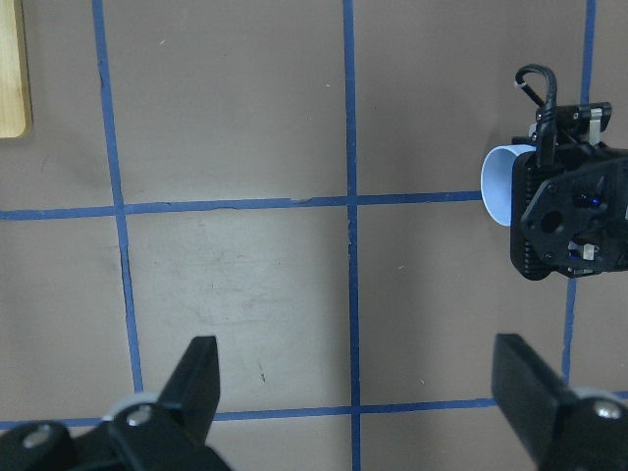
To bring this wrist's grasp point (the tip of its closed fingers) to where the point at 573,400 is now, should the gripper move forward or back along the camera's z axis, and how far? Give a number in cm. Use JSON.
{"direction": "back", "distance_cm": 5.2}

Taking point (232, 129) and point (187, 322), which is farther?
point (187, 322)

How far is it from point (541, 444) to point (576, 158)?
261 mm

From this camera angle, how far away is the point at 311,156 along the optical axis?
467mm

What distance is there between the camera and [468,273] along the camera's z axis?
1.623 feet

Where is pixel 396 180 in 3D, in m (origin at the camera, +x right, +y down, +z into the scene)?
(0.077, -0.056, 0.474)

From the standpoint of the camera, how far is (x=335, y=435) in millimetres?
523

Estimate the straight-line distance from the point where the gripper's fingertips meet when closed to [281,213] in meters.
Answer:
0.327

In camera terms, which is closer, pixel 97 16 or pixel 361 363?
pixel 97 16

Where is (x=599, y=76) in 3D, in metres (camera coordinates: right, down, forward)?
(0.281, -0.160, 0.463)

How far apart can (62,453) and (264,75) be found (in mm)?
412

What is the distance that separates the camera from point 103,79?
447 millimetres

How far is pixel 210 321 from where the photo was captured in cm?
49.4

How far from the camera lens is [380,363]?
510mm

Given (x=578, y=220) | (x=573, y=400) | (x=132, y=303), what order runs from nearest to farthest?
1. (x=573, y=400)
2. (x=578, y=220)
3. (x=132, y=303)

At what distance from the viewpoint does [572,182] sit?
294 mm

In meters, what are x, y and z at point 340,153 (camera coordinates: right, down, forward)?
(0.018, -0.082, 0.467)

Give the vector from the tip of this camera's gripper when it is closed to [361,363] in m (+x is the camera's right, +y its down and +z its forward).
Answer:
(0.032, 0.105, 0.350)

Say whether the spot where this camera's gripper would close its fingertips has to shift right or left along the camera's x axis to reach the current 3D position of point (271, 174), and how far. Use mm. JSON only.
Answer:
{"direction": "left", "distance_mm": 63}

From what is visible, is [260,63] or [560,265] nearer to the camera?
[560,265]

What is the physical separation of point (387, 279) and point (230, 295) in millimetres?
169

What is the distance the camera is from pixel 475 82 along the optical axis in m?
0.460

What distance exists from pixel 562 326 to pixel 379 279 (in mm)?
214

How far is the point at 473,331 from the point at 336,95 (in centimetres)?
29.3

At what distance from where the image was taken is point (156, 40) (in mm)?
442

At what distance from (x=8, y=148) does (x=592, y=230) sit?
519 millimetres

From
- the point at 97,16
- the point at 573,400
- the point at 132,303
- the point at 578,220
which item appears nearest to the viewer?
the point at 573,400
